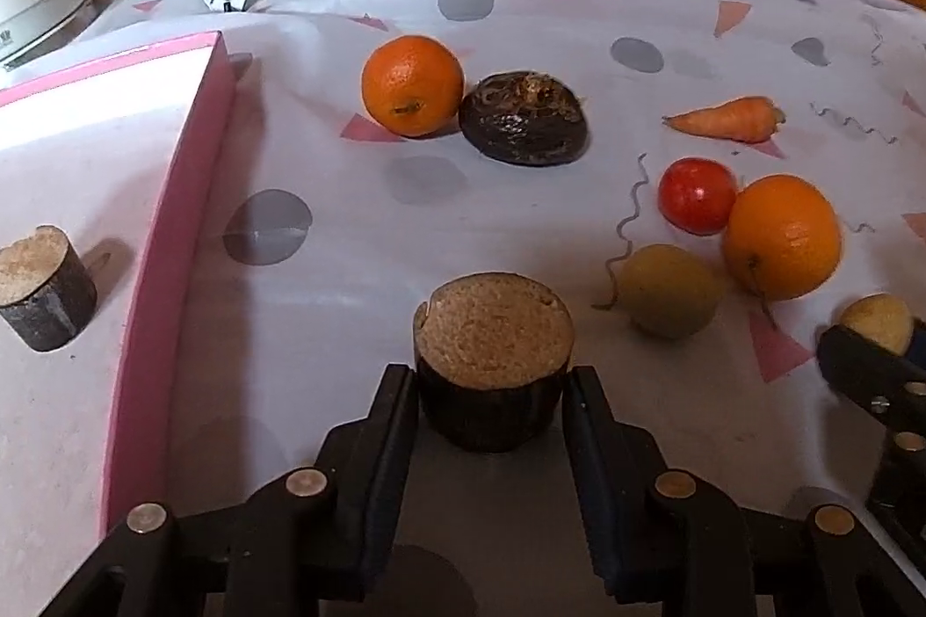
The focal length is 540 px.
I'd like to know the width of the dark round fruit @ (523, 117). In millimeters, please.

48 millimeters.

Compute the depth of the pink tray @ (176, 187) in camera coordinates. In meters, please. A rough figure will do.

0.14 meters.

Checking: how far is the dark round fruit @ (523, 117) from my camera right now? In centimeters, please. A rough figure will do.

19 centimeters.

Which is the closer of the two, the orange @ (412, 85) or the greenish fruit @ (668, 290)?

The greenish fruit.

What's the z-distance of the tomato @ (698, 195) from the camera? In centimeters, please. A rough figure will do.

17 centimeters.

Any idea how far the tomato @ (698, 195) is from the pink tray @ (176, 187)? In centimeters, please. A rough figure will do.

16 centimeters.

